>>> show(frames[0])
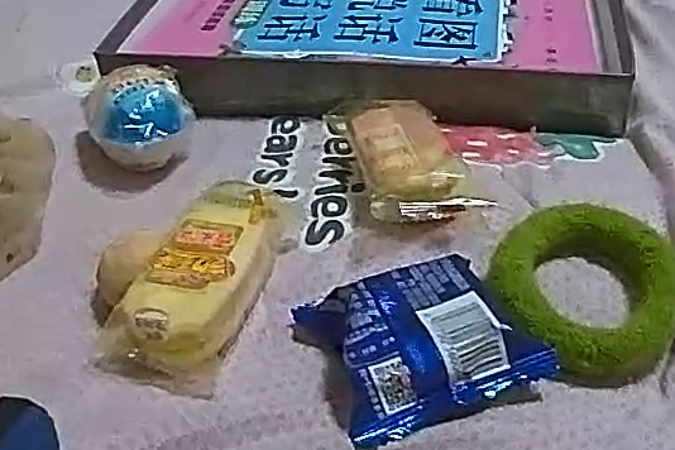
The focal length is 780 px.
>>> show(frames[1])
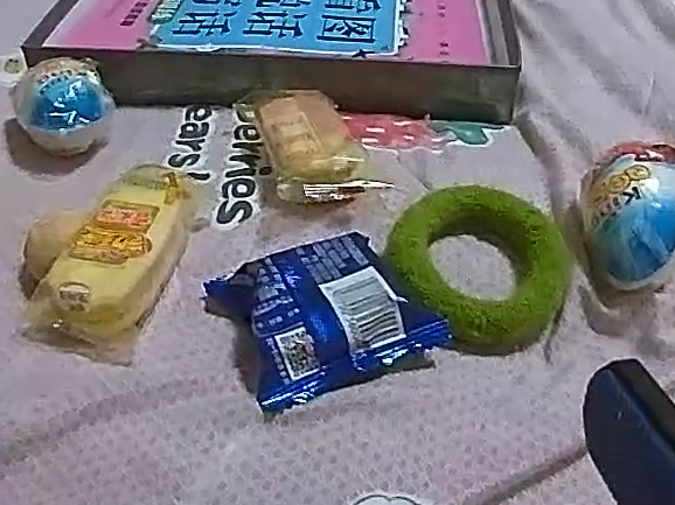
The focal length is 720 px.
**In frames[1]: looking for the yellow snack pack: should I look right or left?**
Left

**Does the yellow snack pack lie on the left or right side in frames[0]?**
Left

